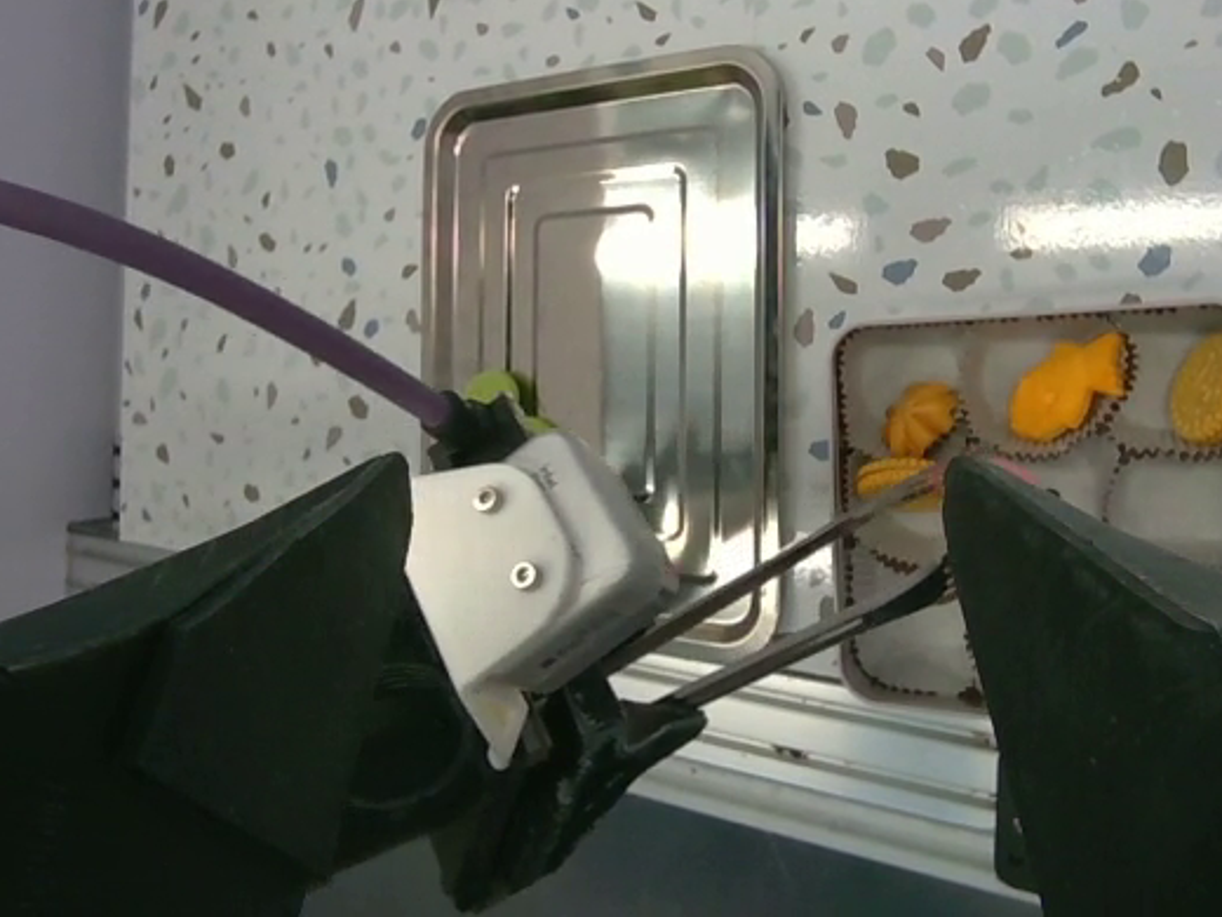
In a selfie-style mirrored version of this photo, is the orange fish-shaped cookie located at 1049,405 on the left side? yes
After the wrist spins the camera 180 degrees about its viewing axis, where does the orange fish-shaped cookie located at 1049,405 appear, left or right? left
